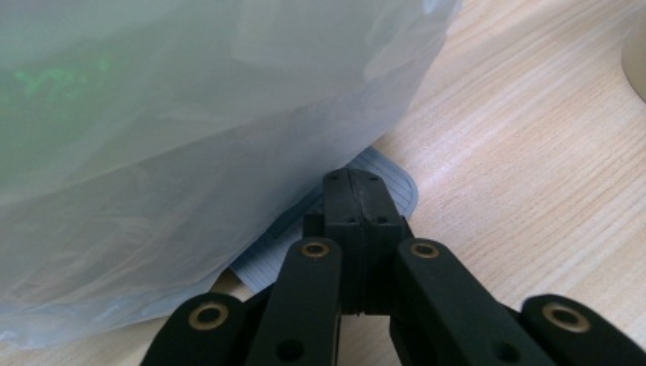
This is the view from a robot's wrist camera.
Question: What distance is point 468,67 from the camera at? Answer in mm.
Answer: 174

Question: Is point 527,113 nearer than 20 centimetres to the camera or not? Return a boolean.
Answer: true

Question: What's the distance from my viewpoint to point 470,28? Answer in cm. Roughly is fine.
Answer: 20

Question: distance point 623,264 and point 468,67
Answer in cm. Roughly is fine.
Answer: 11

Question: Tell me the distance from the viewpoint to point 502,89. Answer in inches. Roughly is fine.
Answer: 6

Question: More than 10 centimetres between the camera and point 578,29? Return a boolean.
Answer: true

